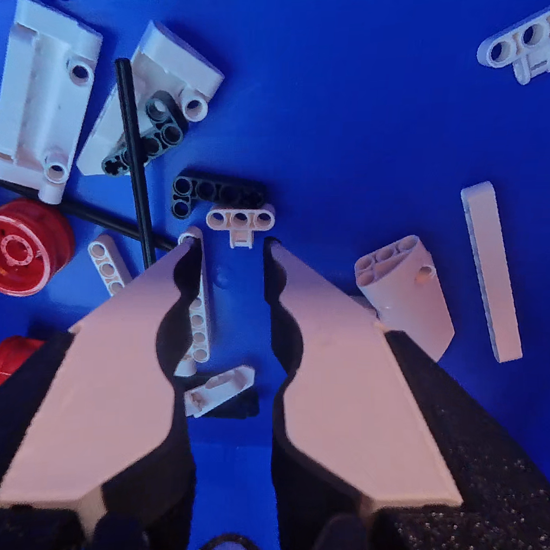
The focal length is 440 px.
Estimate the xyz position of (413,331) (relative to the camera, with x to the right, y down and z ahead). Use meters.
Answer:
(0.049, 0.021, 0.162)

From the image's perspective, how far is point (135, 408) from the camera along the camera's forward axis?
75 millimetres

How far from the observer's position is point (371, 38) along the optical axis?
0.421ft

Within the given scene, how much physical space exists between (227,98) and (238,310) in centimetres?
7.7

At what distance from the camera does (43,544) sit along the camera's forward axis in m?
0.054

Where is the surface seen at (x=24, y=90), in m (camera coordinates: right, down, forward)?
(-0.078, -0.056, 0.130)

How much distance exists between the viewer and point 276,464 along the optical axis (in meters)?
0.076

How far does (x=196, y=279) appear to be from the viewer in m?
0.126

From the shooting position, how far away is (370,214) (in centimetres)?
15.2

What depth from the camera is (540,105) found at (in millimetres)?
136

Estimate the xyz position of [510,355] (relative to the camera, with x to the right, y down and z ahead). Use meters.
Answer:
(0.085, 0.030, 0.166)

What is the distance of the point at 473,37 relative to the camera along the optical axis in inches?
5.03

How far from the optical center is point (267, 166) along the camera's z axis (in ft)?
0.479
